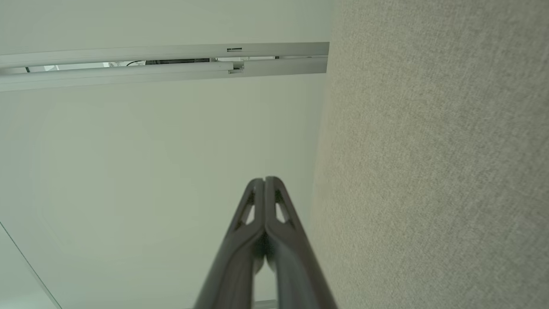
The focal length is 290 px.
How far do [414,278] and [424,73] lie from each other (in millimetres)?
146

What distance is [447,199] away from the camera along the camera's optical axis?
0.599 feet

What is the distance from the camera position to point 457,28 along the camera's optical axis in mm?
168

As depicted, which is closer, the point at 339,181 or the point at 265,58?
the point at 339,181

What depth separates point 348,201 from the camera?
0.326 metres

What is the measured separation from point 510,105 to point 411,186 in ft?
0.288

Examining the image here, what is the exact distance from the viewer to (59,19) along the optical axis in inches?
23.02

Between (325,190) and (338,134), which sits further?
(325,190)

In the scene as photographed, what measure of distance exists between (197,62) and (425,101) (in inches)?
23.32

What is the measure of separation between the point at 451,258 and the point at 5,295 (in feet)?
4.642

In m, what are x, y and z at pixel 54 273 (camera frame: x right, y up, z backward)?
(-0.764, -0.413, -0.927)

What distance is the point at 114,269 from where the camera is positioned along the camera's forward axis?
0.964 metres

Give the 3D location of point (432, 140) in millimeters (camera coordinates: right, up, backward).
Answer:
(100, 9, -192)

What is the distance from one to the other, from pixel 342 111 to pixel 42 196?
34.61 inches

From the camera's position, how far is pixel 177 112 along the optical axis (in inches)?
28.69

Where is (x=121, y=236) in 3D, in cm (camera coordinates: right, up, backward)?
(-49.6, -26.5, -89.3)

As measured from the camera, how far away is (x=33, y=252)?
87.0cm

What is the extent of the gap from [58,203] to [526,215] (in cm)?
100.1

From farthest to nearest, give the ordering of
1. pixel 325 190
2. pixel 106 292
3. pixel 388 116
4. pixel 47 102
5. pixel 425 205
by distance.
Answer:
pixel 106 292
pixel 47 102
pixel 325 190
pixel 388 116
pixel 425 205

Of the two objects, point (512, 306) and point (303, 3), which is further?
point (303, 3)

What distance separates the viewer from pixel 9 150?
693 mm

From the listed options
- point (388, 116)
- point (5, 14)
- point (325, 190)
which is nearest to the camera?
point (388, 116)

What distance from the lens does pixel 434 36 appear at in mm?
186
